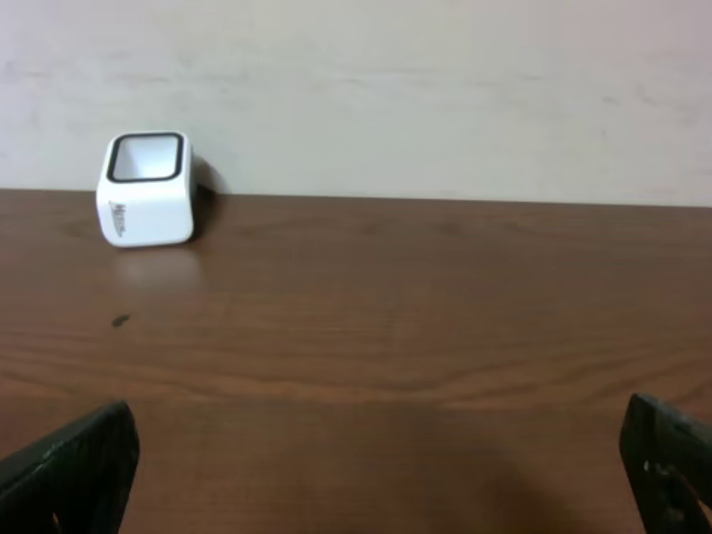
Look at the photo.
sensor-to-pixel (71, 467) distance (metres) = 0.079
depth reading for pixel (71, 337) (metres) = 0.376
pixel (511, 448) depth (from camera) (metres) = 0.285
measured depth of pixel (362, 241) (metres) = 0.510
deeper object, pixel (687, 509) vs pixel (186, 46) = pixel (186, 46)
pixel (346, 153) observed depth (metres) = 0.587
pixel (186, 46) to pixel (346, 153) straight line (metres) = 0.212
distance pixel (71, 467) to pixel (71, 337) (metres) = 0.345
